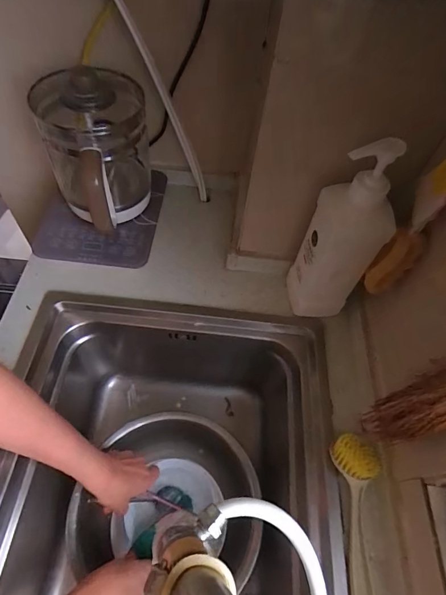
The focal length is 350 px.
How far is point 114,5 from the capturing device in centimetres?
47.5

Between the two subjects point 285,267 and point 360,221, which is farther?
point 285,267

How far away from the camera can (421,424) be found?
33.3 centimetres

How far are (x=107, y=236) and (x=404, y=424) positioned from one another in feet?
1.612

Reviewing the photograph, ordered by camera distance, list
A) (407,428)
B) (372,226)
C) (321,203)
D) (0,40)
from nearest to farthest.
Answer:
(407,428) < (372,226) < (321,203) < (0,40)

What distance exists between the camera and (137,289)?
57.5cm

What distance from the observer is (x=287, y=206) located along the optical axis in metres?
0.682

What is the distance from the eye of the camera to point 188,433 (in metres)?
0.646

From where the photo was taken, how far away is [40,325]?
53.1 cm

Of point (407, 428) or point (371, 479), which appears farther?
point (371, 479)

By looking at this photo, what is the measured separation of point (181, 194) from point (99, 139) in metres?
0.243

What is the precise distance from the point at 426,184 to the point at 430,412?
0.779ft

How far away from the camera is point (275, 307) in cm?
58.7

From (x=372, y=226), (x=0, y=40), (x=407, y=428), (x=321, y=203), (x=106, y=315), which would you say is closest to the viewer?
(x=407, y=428)

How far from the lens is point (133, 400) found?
69.4 centimetres

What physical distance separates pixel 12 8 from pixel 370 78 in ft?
1.826

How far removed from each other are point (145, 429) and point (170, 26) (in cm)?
77.6

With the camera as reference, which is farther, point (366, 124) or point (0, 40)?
point (0, 40)

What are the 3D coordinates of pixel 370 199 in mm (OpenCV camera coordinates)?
(165, -109, 393)

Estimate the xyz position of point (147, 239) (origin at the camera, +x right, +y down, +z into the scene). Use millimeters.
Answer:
(-125, -95, 583)

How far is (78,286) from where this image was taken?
0.567 metres

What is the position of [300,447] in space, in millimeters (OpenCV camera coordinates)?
(109, 212, 497)

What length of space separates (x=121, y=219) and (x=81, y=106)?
6.84 inches
